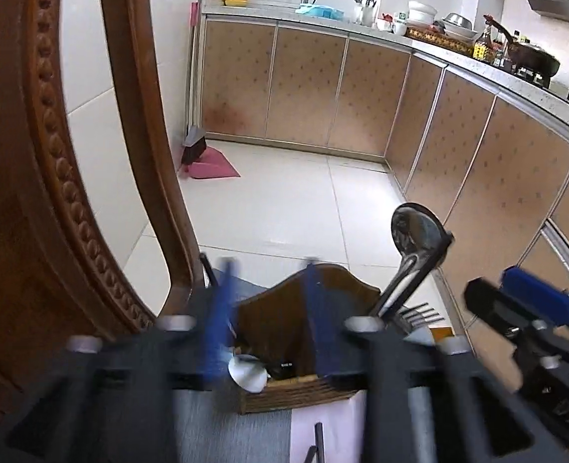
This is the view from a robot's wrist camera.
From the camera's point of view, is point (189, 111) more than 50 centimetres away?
Yes.
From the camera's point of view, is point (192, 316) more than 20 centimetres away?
No.
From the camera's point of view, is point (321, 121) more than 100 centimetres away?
Yes.
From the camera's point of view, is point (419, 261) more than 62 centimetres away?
No.
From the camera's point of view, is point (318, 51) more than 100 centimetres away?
Yes.
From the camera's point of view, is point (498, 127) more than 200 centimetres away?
No.
